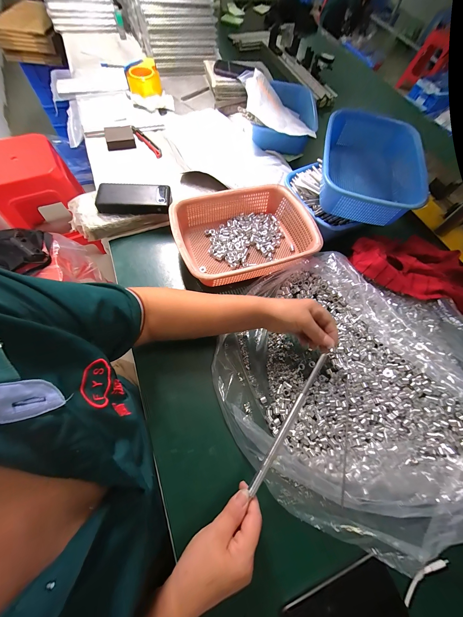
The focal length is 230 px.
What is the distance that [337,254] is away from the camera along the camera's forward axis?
0.498 meters

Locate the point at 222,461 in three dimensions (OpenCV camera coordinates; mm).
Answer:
(-14, 240, 356)

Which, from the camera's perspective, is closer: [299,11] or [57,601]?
[57,601]

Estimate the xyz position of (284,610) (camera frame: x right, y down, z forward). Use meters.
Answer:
(0.067, 0.384, 0.288)

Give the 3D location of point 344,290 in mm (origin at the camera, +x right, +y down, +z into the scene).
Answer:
(239, -38, 478)

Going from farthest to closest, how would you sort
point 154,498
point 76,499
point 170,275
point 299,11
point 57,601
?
point 299,11 → point 170,275 → point 154,498 → point 76,499 → point 57,601

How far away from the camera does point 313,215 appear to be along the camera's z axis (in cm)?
50.4

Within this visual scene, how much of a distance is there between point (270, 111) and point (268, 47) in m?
0.574

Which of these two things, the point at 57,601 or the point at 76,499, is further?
the point at 76,499

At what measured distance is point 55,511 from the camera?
16.1 cm

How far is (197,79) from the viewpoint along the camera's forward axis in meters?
0.854

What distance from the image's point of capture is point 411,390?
0.394 metres

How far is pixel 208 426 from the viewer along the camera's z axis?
377 mm

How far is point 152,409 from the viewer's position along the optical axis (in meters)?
0.372

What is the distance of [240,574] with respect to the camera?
0.789 ft

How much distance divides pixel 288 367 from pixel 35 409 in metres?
0.366

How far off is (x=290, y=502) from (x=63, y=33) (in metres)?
1.702

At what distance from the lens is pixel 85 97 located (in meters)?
0.710

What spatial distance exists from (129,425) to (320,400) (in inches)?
12.15

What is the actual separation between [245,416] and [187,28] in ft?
4.019

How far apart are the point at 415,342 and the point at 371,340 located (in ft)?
0.235

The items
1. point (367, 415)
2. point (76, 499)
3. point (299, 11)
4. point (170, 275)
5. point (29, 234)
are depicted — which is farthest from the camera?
point (299, 11)
